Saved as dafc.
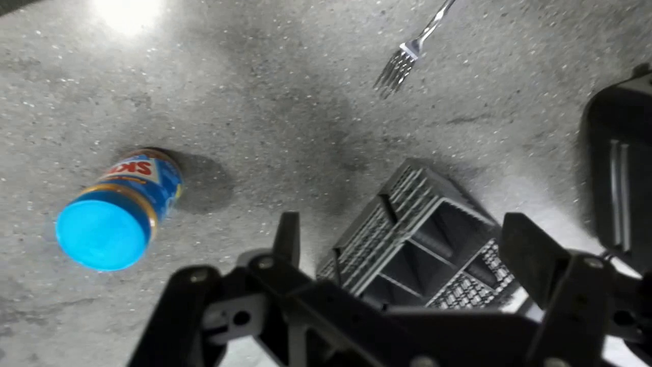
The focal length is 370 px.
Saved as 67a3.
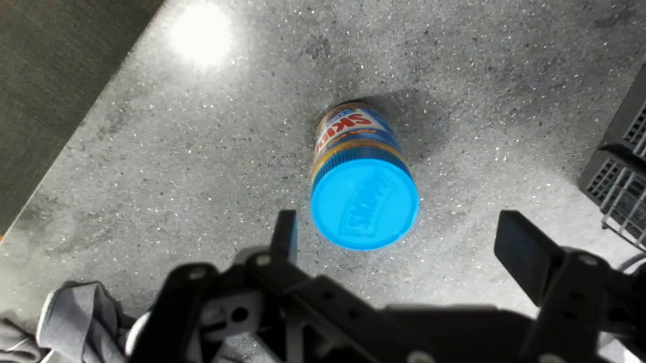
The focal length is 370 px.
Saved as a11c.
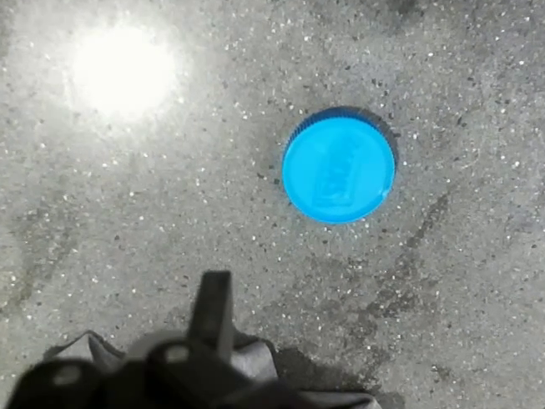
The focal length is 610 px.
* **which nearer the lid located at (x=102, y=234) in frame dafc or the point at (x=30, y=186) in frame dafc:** The lid located at (x=102, y=234) in frame dafc.
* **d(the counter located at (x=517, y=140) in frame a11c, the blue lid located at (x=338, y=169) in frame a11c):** 0.12 metres.
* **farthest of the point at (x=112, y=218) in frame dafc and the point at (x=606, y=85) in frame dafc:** The point at (x=606, y=85) in frame dafc.
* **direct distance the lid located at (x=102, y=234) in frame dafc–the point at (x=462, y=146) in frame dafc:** 0.39 metres.
